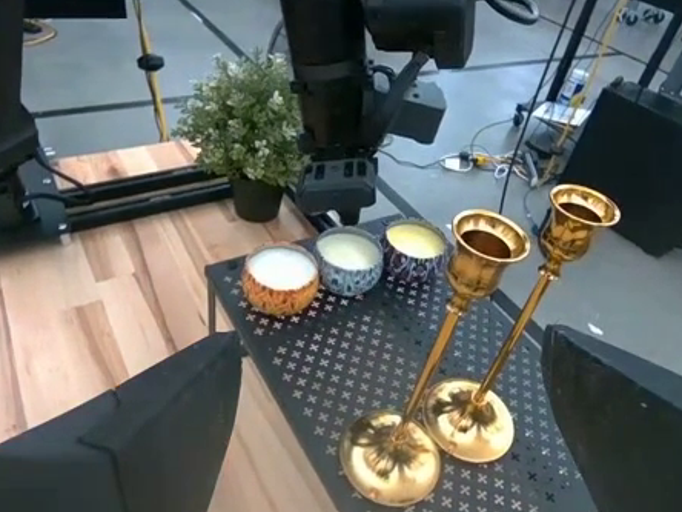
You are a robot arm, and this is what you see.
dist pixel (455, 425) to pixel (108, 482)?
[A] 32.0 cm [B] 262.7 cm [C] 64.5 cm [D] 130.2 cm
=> [A] 32.0 cm
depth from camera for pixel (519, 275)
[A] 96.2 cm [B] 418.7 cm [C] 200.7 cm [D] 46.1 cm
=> [C] 200.7 cm
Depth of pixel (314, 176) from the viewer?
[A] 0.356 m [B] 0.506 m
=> [A] 0.356 m
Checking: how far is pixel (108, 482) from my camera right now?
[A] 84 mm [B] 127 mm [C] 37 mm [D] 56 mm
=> [D] 56 mm
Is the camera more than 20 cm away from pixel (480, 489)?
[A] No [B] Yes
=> [B] Yes
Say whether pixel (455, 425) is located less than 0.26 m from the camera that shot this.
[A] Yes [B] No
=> [B] No
